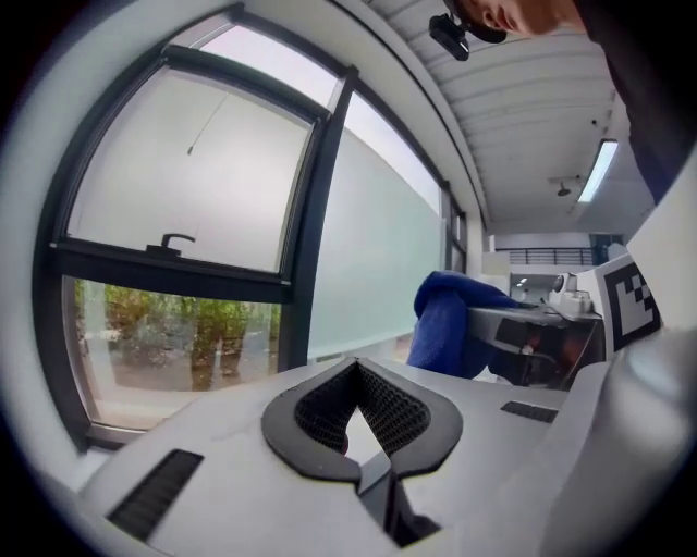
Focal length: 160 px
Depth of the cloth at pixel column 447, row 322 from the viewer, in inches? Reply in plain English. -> Measured from the camera, the cloth at pixel column 447, row 322 is 5.3 inches away.
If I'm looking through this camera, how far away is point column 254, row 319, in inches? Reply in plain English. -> Measured from the camera, point column 254, row 319 is 22.8 inches away.
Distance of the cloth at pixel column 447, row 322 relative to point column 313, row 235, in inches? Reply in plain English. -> Between point column 313, row 235 and the cloth at pixel column 447, row 322, the distance is 20.8 inches.
